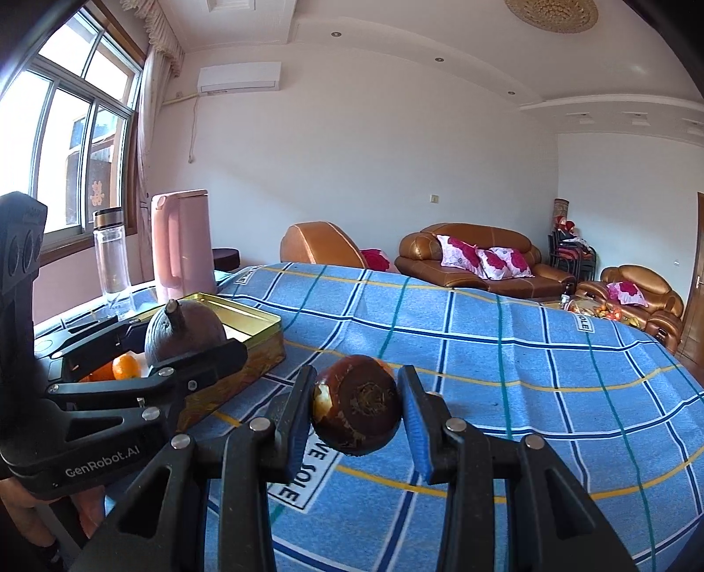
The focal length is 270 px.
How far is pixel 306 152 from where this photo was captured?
7.297ft

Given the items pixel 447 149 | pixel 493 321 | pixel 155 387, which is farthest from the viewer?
pixel 447 149

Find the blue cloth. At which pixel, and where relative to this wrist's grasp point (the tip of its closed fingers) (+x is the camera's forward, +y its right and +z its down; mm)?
(505,352), offset (186, 199, 29)

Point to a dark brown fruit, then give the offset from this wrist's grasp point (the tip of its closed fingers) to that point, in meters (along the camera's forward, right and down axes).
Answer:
(356,404), offset (-0.035, -0.001, 0.001)

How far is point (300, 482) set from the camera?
0.528 ft

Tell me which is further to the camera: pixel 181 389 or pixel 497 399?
pixel 497 399

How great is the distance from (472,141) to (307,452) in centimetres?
350.5

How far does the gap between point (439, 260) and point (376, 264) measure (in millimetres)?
746

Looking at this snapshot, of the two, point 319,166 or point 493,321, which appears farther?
point 319,166

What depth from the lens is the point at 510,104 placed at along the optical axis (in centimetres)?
253.2

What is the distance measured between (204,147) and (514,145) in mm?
3749

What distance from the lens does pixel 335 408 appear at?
9.1 cm

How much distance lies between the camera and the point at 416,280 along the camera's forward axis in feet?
1.405

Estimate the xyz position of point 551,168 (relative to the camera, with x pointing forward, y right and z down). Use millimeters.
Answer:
(3037, 3096, -2122)

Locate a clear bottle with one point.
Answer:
[112, 260]

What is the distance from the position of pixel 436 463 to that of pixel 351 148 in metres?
2.738

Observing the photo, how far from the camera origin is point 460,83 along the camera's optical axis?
229.8 centimetres

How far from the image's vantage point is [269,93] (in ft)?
6.191

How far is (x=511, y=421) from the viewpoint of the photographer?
0.212 meters

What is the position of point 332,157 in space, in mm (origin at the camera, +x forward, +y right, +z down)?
(2312, -213, -1386)
